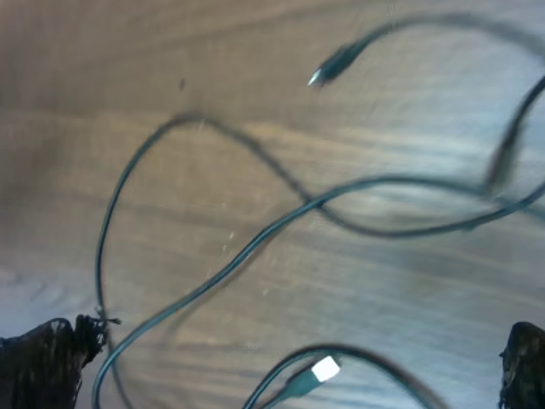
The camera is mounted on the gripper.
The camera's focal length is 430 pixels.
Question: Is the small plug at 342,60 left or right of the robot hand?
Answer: Hmm, right.

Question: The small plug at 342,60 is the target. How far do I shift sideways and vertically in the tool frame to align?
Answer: Shift 28 mm right and 29 mm up.

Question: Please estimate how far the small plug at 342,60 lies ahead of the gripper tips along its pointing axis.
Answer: Looks like 220 mm.

